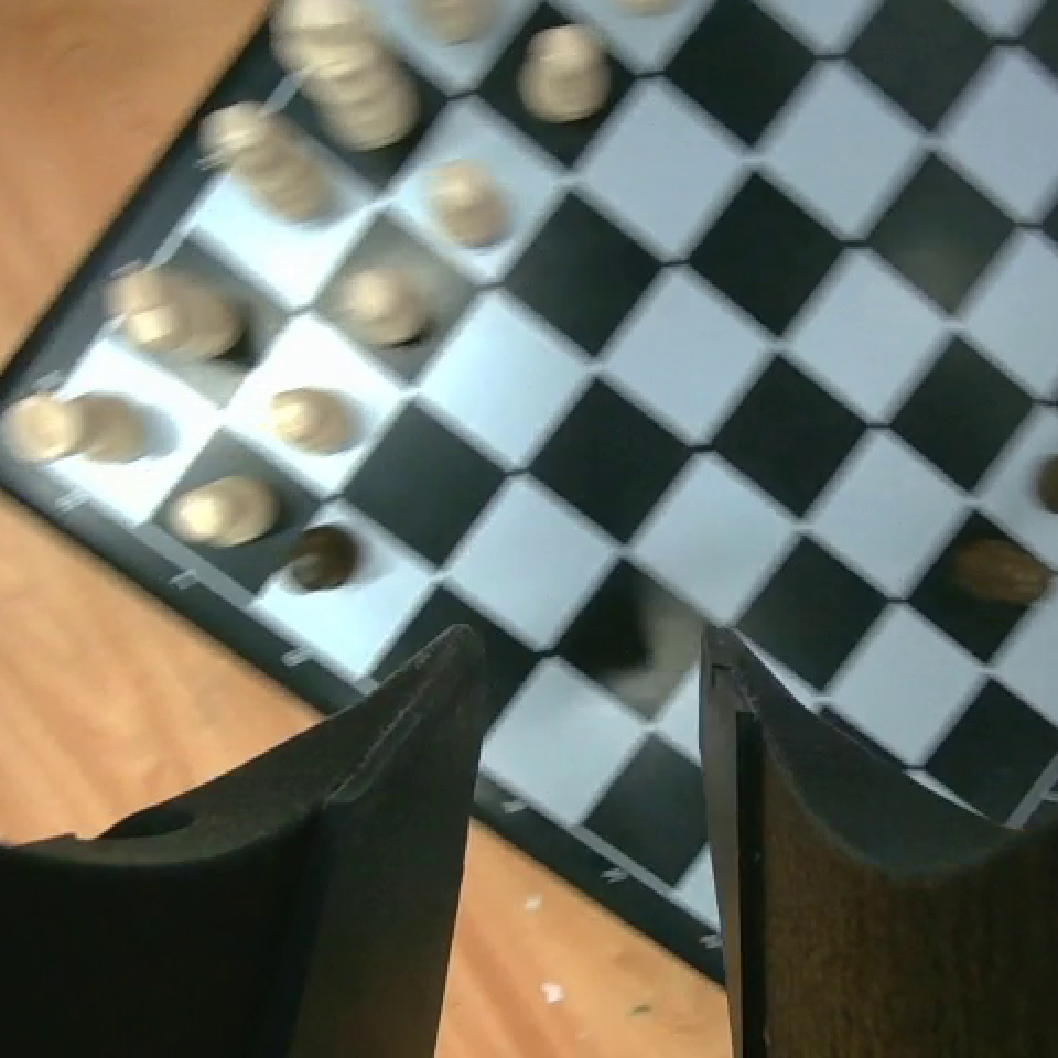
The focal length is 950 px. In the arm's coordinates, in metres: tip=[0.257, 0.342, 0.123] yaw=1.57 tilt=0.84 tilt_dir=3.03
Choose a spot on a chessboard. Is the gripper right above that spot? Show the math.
Chessboard: pixel (679, 391)
Spot straight below the gripper: (562, 589)
Offset right in the picture ~ 0.029 m
Offset up in the picture ~ 0.049 m
Picture right, in the arm's axes = (cos(yaw), sin(yaw)) = (cos(1.57), sin(1.57)) = (0.001, 1.000)
Picture up, in the arm's axes = (-sin(yaw), cos(yaw)) = (-1.000, 0.001)
Move = offset right * picture right + offset up * picture up = 0.029 * (0.001, 1.000) + 0.049 * (-1.000, 0.001) = (-0.049, 0.029) m
Target = tip + move = (0.257, 0.342) + (-0.049, 0.029) = (0.208, 0.371) m
Length of the move = sqrt((-0.049)**2 + 0.029**2) = 0.057 m
Lined up (within 0.02 m)? 0.057 >= 0.02, so no
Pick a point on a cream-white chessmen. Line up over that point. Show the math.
Cream-white chessmen: pixel (256, 148)
Spot straight below the gripper: (562, 589)
Offset right in the picture ~ -0.060 m
Offset up in the picture ~ 0.090 m
Picture right, in the arm's axes = (cos(yaw), sin(yaw)) = (cos(1.57), sin(1.57)) = (0.001, 1.000)
Picture up, in the arm's axes = (-sin(yaw), cos(yaw)) = (-1.000, 0.001)
Move = offset right * picture right + offset up * picture up = -0.060 * (0.001, 1.000) + 0.090 * (-1.000, 0.001) = (-0.090, -0.060) m
Target = tip + move = (0.257, 0.342) + (-0.090, -0.060) = (0.167, 0.282) m
Length of the move = sqrt((-0.090)**2 + (-0.060)**2) = 0.108 m
Lined up already (within 0.02 m)? 0.108 >= 0.02, so no
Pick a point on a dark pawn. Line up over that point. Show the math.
Dark pawn: pixel (1003, 574)
Spot straight below the gripper: (562, 589)
Offset right in the picture ~ 0.105 m
Offset up in the picture ~ 0.005 m
Picture right, in the arm's axes = (cos(yaw), sin(yaw)) = (cos(1.57), sin(1.57)) = (0.001, 1.000)
Picture up, in the arm's axes = (-sin(yaw), cos(yaw)) = (-1.000, 0.001)
Move = offset right * picture right + offset up * picture up = 0.105 * (0.001, 1.000) + 0.005 * (-1.000, 0.001) = (-0.005, 0.105) m
Target = tip + move = (0.257, 0.342) + (-0.005, 0.105) = (0.252, 0.447) m
Length of the move = sqrt((-0.005)**2 + 0.105**2) = 0.105 m
Lined up already (within 0.02 m)? 0.105 >= 0.02, so no
